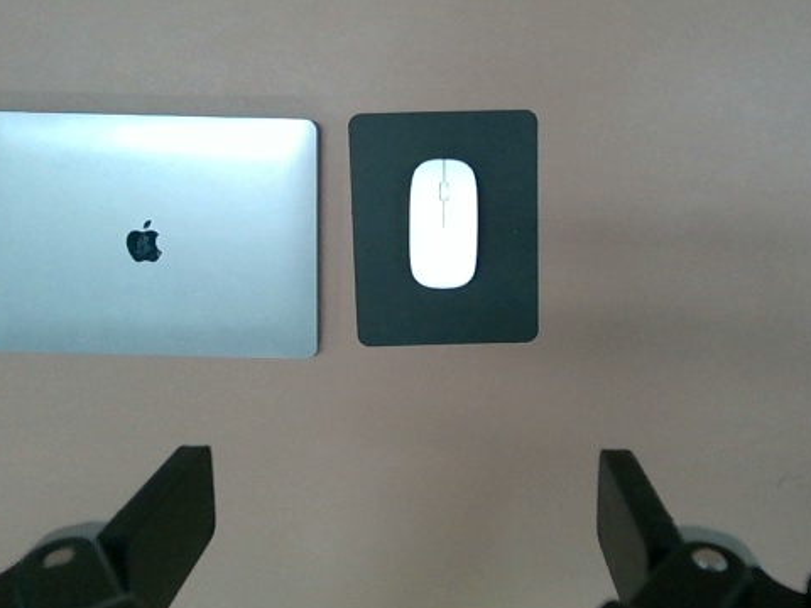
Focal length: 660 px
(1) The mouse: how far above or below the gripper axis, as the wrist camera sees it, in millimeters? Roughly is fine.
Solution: up 34
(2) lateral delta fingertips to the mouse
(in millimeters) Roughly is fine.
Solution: right 7
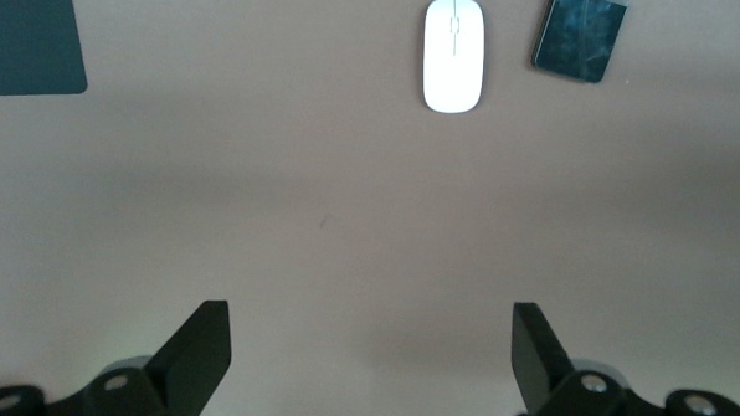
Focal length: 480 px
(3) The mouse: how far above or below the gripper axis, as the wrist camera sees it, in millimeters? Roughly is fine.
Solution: up 158
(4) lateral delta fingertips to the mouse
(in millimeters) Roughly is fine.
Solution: right 60
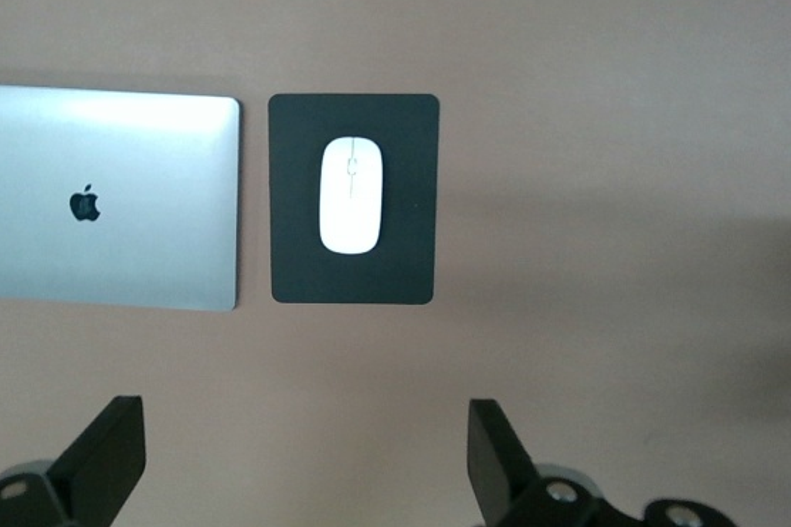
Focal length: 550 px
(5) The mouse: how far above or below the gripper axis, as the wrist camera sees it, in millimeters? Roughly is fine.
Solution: up 87
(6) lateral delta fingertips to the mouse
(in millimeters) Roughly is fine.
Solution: right 22
